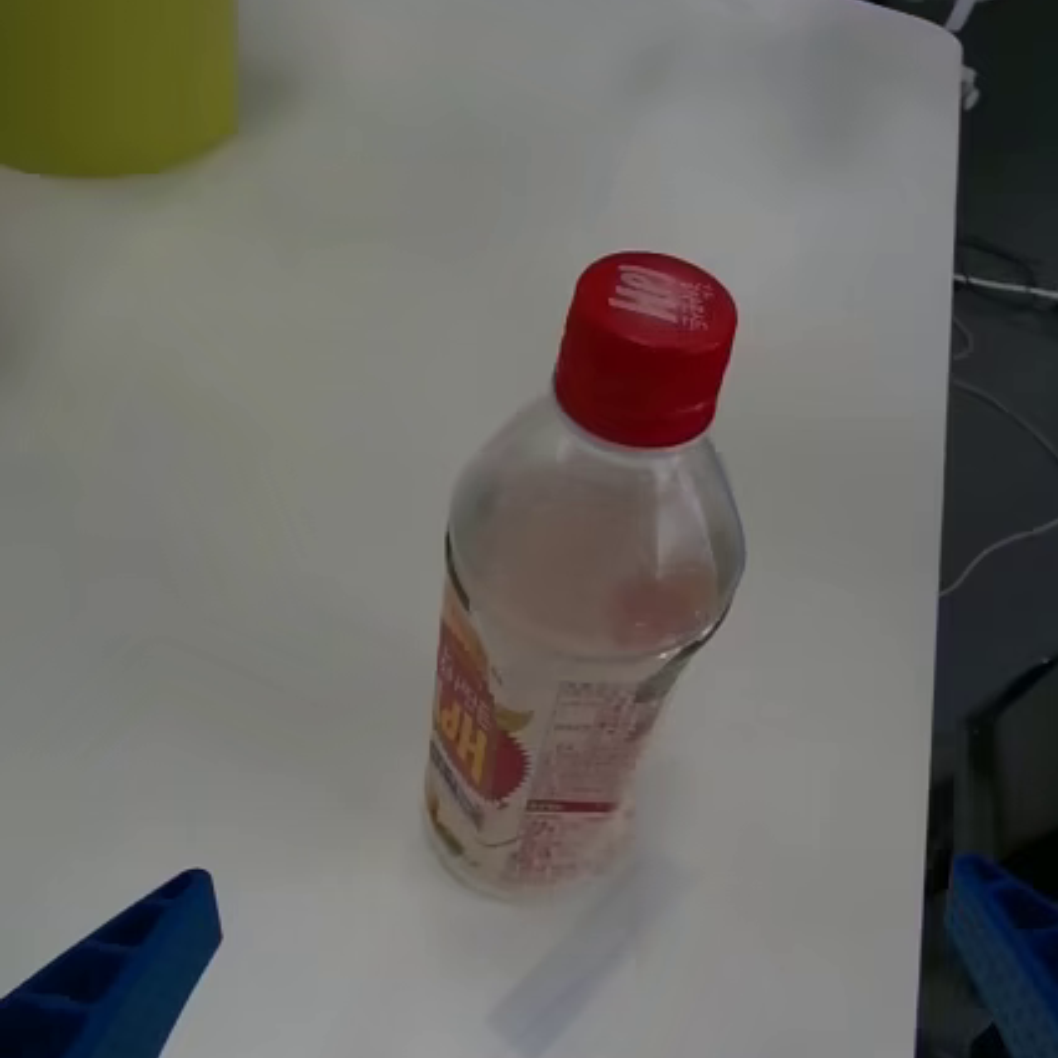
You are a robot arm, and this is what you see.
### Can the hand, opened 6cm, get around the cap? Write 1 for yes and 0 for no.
1

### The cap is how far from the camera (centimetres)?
16.6cm, roughly.

